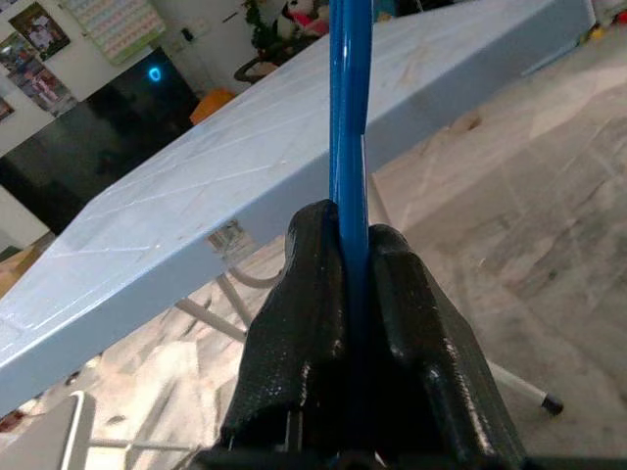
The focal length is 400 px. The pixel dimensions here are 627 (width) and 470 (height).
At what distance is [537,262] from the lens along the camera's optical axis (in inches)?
40.51

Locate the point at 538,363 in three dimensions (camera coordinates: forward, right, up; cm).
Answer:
(84.1, 47.9, -28.6)

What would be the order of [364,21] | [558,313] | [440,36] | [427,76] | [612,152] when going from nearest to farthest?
[364,21] → [427,76] → [440,36] → [558,313] → [612,152]

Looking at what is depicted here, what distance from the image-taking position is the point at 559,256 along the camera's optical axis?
3.313 ft

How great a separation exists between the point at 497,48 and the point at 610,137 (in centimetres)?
117.7

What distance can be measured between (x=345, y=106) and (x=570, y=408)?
91.0 centimetres

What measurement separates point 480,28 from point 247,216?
0.957ft

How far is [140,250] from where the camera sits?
1.319ft

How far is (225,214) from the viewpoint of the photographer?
1.170 ft

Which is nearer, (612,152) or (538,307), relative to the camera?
(538,307)

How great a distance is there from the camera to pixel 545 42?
0.365 meters

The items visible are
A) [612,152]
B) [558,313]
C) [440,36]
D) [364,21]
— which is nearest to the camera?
[364,21]

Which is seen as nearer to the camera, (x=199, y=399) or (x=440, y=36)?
(x=440, y=36)

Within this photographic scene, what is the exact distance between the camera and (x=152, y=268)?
35.5cm

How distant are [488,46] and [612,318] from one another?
76.4 centimetres

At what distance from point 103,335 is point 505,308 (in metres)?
0.909

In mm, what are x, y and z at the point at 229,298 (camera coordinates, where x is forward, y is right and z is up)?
(839, -177, -145)

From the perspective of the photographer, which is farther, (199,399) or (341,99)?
(199,399)

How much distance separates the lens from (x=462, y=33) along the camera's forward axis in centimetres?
40.4

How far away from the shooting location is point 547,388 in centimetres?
80.0

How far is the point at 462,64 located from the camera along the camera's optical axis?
14.00 inches

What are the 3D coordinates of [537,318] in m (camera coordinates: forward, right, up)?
(0.915, 0.519, -0.206)

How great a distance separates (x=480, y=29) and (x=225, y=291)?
0.659 metres
